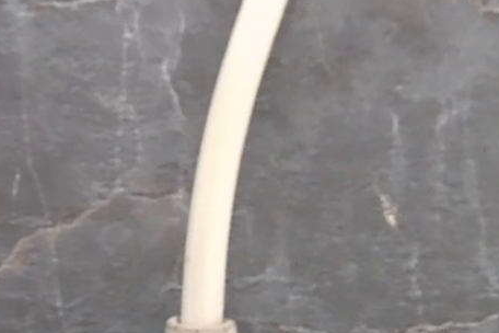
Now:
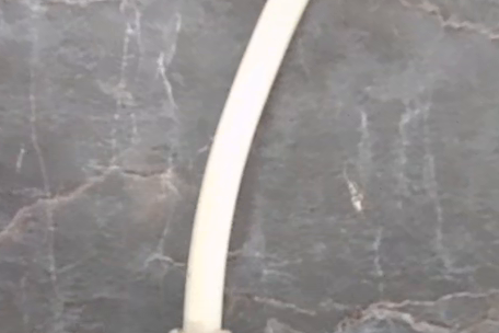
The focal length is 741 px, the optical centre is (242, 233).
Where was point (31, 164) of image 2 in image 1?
[28, 190]
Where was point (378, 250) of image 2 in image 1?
[415, 268]
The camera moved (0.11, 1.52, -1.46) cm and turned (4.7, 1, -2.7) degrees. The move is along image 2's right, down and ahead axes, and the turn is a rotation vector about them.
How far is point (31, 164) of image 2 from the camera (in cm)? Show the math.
Match in image 1: (28, 190)
Lens distortion: small
Corrected for the turn = (28, 190) rotated by (-4.7, -1, 2.7) degrees = (15, 240)
Parallax in y = 240 − 164 = 76 px
Pixels from centre = 240 − 233 = 7 px
Depth = (focal length × move down − pixels from centre × move ahead) ÷ parallax = (741 × 1.52 − 7 × (-1.46)) ÷ 76 = (1126.32 − (-10.22)) ÷ 76 = 1136.54 ÷ 76 = 15.0 cm
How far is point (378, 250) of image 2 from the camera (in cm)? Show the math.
Match in image 1: (415, 268)
Lens distortion: small
Corrected for the turn = (415, 268) rotated by (-4.7, -1, 2.7) degrees = (399, 337)
Parallax in y = 337 − 250 = 87 px
Pixels from centre = 337 − 233 = 104 px
Depth = (focal length × move down − pixels from centre × move ahead) ÷ parallax = (741 × 1.52 − 104 × (-1.46)) ÷ 87 = (1126.32 − (-151.84)) ÷ 87 = 1278.16 ÷ 87 = 14.7 cm
